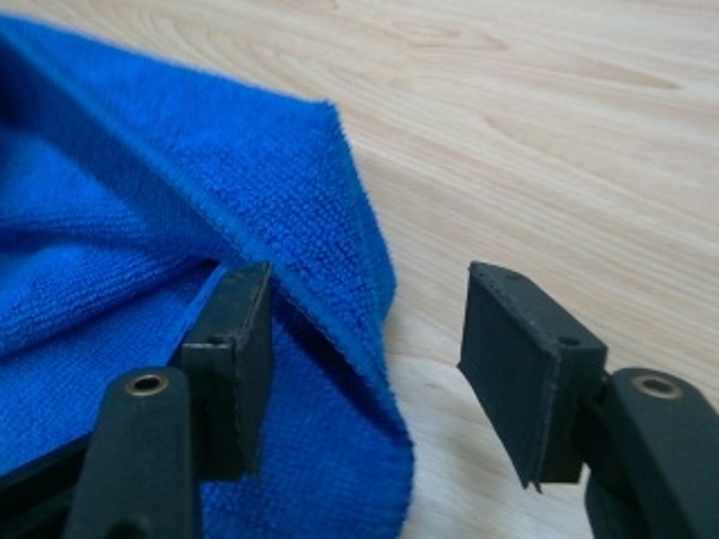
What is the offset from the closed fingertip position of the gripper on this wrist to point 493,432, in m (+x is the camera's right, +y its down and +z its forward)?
(0.034, 0.036, 0.017)

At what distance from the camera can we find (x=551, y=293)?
0.501ft

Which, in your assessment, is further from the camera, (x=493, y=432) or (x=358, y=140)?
(x=358, y=140)

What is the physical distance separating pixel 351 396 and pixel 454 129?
13.1 cm

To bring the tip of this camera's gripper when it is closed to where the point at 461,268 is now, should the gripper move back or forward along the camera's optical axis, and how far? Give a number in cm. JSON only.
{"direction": "forward", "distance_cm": 4.8}

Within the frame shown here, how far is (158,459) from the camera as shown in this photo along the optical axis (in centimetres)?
5.2

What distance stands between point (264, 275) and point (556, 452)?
0.187 feet

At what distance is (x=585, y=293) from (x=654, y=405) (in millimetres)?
94

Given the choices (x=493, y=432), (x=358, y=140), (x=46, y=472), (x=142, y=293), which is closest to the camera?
(x=46, y=472)

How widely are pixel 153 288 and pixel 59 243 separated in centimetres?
3.5

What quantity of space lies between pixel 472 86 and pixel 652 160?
0.078 m

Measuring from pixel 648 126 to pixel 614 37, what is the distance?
6.2 centimetres

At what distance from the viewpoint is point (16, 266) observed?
15.2cm

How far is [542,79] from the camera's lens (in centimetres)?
21.4

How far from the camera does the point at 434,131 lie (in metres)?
0.201

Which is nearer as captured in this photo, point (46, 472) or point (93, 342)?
point (46, 472)

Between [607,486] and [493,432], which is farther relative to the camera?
[493,432]

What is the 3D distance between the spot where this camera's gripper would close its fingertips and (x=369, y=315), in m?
0.004

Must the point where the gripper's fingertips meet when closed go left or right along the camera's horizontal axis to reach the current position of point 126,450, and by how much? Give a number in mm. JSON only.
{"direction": "left", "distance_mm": 27}

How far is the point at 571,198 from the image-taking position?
0.174 m

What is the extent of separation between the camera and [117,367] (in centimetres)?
13.2

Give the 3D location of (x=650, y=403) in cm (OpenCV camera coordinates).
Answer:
(3.7, 1.7, 6.4)

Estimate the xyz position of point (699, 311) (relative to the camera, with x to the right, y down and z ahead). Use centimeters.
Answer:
(9.7, 1.2, 14.5)

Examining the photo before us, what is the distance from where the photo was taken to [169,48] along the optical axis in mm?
266

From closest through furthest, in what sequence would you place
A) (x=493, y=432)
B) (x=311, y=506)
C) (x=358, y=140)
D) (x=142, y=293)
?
1. (x=311, y=506)
2. (x=493, y=432)
3. (x=142, y=293)
4. (x=358, y=140)

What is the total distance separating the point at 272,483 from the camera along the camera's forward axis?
3.95 inches

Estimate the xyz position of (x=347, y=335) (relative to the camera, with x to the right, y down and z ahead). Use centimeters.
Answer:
(-0.3, 1.3, 9.8)
